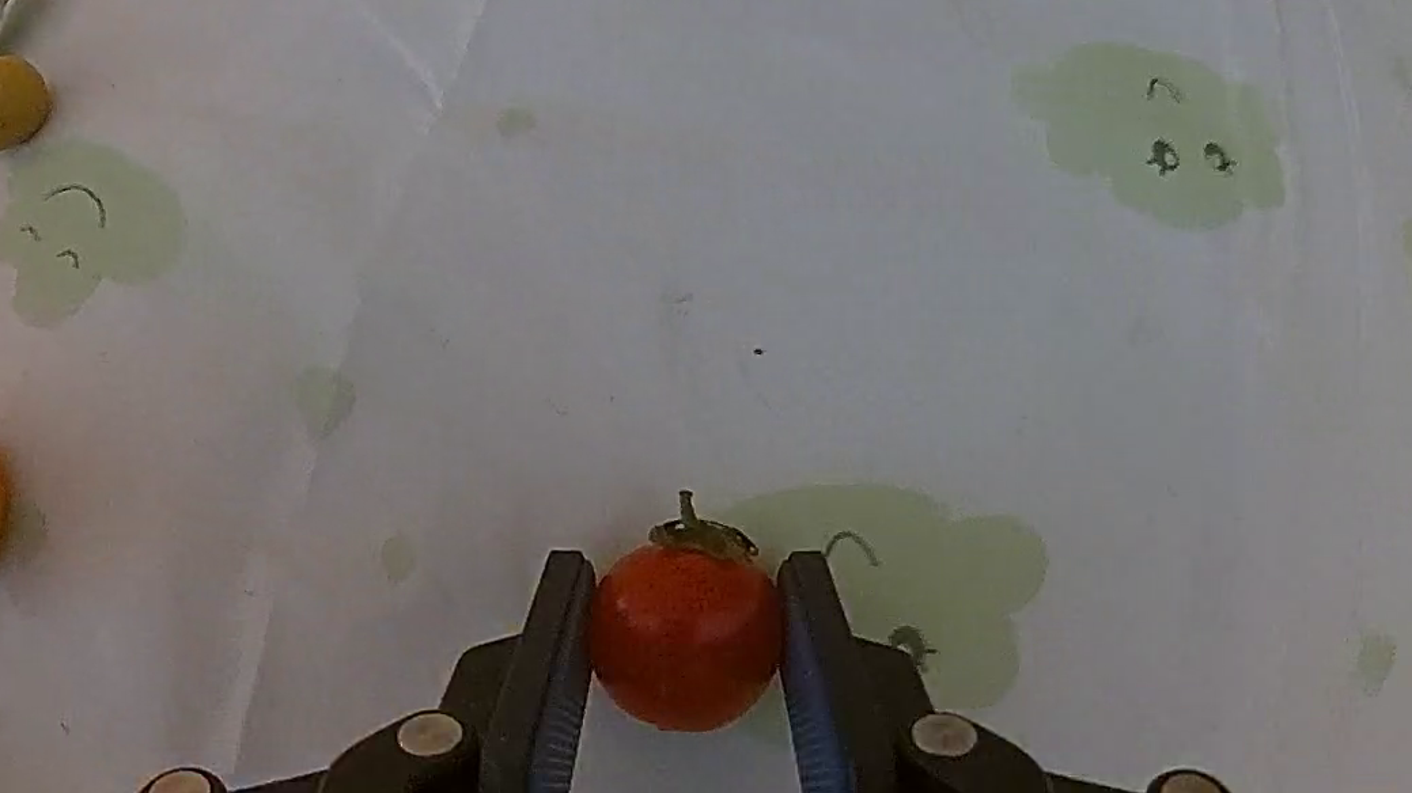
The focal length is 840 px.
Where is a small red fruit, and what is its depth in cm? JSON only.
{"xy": [682, 622], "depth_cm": 10.7}
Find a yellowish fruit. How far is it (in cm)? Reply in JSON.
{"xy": [10, 101], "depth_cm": 14.8}
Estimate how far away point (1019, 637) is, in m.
0.125
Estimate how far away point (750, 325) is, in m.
0.141
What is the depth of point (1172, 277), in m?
0.142
